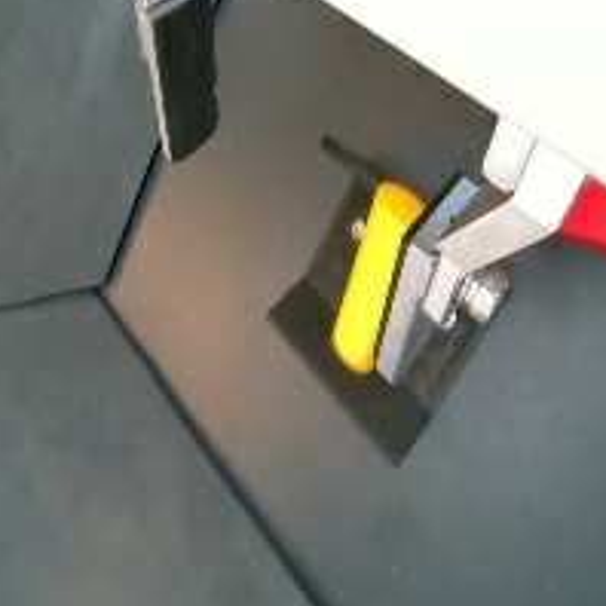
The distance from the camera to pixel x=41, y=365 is 427 millimeters.
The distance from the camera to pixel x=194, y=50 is 145 millimeters.
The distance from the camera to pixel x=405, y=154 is 340 millimeters.
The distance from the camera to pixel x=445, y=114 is 328 millimeters.
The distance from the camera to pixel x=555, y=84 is 70 millimeters.
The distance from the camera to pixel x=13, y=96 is 387 millimeters.
